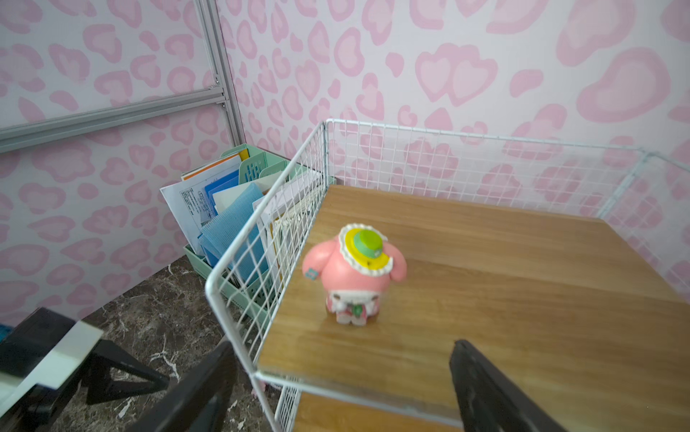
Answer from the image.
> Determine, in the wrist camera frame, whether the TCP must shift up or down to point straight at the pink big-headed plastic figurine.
Up
